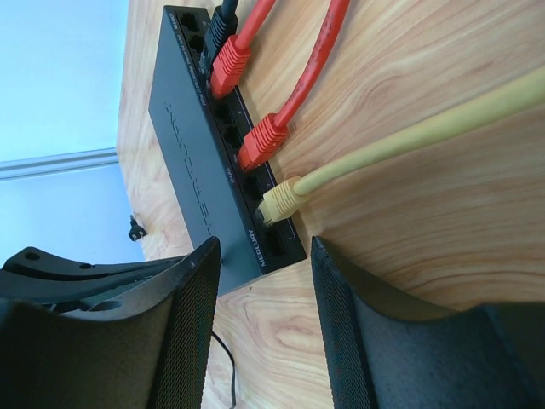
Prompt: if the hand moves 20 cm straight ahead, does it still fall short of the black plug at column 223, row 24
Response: no

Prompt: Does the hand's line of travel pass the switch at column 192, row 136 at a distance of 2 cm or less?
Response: no

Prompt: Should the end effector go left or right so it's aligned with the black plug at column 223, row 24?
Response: left

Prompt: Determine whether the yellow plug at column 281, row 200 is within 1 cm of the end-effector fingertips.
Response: no

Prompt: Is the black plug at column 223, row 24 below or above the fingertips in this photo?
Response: above

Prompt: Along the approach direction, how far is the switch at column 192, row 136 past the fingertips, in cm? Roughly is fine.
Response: 7

